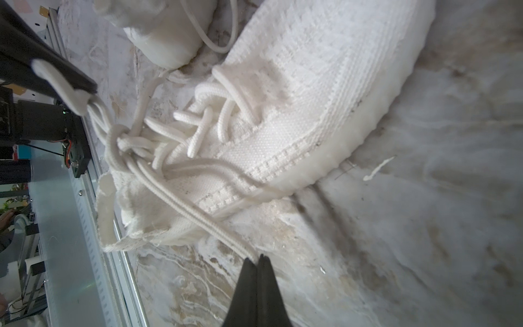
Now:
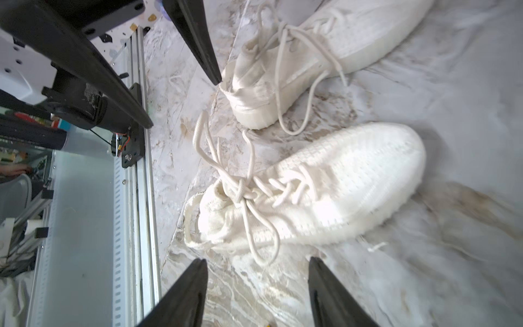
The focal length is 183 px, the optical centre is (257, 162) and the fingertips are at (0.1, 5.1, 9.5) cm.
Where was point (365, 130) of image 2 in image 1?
out of view
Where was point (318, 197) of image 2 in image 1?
[258, 116]
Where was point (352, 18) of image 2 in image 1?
out of view
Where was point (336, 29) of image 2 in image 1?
out of view
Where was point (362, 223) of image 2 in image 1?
[342, 135]
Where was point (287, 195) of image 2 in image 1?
[206, 129]
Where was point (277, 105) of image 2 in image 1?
[188, 14]
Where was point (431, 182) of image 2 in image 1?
[455, 21]
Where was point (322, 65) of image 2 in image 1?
out of view
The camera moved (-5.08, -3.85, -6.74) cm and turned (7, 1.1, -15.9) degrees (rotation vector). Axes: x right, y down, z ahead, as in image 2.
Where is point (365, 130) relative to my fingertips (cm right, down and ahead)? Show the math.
Match in image 1: out of view, so can't triangulate
Depth by eye ~ 15.9 cm
Right of the camera ~ 9.4 cm
Down from the camera ~ -2.5 cm
Offset = (right, down, depth) - fingertips = (9.4, -2.5, 15.9) - (0.1, 5.1, 9.5) = (9.3, -7.6, 6.4) cm
If I closed now, would that point be between the fingertips? no
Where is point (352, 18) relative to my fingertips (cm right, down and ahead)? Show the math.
Match in image 1: out of view, so can't triangulate
Depth by eye ~ 18.0 cm
Right of the camera ~ 9.4 cm
Down from the camera ~ -13.2 cm
Offset = (right, down, depth) - fingertips = (9.4, -13.2, 18.0) - (0.1, 5.1, 9.5) = (9.3, -18.3, 8.5) cm
If I closed now, would that point be between the fingertips? no
